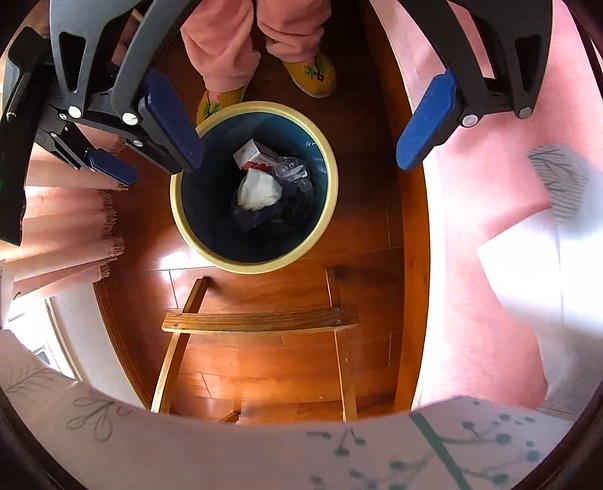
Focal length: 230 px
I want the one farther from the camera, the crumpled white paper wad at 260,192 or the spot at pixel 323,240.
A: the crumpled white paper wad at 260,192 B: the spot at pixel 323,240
B
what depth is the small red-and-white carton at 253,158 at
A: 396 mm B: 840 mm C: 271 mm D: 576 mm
A
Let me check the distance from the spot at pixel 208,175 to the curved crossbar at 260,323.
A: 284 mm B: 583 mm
A
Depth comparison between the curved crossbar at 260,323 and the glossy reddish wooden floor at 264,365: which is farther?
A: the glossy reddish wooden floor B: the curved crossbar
A
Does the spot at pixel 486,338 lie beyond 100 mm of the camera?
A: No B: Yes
B
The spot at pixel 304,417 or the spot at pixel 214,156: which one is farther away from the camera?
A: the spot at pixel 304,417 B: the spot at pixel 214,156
A
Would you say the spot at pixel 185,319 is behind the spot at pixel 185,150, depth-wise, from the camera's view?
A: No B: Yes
B
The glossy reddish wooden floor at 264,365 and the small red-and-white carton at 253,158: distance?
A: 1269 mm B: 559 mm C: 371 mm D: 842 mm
B
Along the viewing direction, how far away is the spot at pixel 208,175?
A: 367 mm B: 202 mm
A
